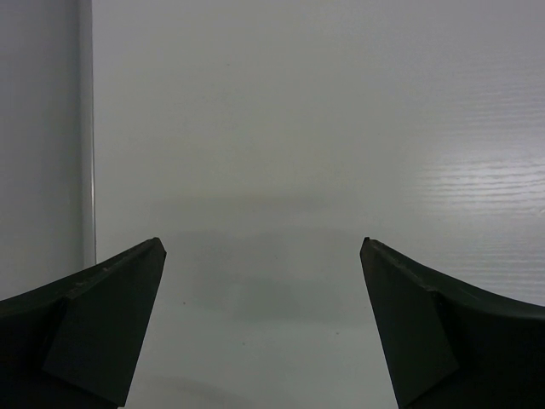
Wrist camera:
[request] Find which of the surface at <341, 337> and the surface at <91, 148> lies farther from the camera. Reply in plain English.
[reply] Looks like the surface at <91, 148>.
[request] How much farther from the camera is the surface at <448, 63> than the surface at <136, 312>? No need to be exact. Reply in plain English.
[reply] Around 13 centimeters deeper.
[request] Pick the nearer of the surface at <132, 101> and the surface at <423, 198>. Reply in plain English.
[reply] The surface at <423, 198> is closer.
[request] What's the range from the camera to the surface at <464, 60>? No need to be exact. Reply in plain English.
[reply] About 25 centimeters.
